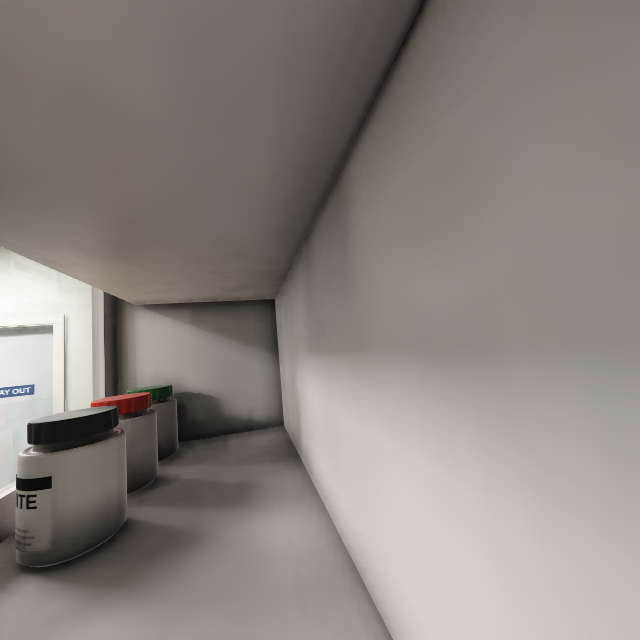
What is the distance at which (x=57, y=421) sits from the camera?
22.2 centimetres

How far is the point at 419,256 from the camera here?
0.097 metres

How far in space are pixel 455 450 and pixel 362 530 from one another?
121mm

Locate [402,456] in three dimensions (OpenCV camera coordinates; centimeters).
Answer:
(3.5, 5.8, 11.7)

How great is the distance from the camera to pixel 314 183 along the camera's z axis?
0.178 meters

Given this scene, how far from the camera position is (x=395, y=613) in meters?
0.132

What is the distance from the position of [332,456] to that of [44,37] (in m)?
0.259

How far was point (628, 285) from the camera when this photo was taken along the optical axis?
0.045 meters

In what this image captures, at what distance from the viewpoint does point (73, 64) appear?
96 mm

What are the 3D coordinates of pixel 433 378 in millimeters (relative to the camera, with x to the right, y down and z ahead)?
(39, 20, 94)

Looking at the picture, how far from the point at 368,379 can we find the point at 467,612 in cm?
8.7

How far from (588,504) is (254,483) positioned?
1.068 feet

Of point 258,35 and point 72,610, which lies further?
point 72,610

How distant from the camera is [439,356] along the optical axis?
91 mm

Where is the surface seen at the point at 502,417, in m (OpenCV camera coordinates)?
(0.046, 0.025, 0.069)

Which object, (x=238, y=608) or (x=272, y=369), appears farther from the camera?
(x=272, y=369)

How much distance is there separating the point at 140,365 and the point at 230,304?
7.43 inches

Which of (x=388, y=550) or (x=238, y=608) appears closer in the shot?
(x=388, y=550)

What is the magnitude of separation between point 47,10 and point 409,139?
0.116m

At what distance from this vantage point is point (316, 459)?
0.915ft

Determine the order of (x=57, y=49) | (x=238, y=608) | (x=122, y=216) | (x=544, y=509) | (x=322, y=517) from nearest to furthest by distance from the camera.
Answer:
(x=544, y=509) → (x=57, y=49) → (x=238, y=608) → (x=122, y=216) → (x=322, y=517)

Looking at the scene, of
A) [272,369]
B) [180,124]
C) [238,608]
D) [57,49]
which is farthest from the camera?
[272,369]

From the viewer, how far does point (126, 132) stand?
0.126 m
